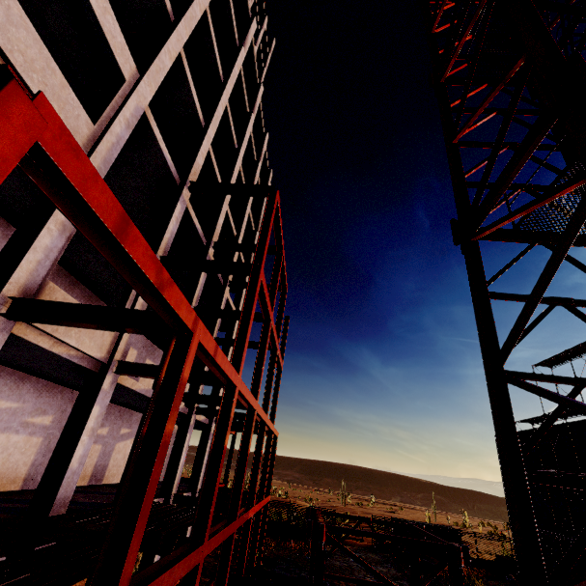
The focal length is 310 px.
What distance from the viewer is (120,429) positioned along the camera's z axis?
1668 centimetres

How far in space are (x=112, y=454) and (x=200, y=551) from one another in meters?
12.3

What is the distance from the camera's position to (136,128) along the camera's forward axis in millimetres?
10977

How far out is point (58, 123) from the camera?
8.00 feet

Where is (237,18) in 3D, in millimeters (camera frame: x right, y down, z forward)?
(-3727, -18355, 21048)

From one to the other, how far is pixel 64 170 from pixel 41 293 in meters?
5.84

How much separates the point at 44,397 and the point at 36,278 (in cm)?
795

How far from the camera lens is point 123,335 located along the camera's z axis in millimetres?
9672

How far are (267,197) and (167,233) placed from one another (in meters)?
4.24

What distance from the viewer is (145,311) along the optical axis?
5.71 m

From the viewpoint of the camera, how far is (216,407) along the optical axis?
20.0 metres

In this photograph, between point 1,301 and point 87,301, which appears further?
point 87,301

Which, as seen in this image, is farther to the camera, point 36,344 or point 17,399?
point 17,399

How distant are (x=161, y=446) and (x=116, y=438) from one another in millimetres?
15081

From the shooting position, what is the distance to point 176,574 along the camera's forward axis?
5591 mm

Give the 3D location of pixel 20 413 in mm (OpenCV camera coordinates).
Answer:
(-9747, 4318, 10827)

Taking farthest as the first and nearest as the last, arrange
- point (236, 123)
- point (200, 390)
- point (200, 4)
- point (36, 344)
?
point (236, 123) → point (200, 390) → point (200, 4) → point (36, 344)

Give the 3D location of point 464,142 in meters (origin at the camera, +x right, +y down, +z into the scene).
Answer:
(3.64, -3.20, 6.69)

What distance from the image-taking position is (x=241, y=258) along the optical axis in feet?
79.2

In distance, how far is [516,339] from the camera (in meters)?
3.92

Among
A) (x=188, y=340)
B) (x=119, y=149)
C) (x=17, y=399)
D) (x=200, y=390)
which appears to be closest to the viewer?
(x=188, y=340)

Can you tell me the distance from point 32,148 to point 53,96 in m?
6.17

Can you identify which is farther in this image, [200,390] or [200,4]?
[200,390]
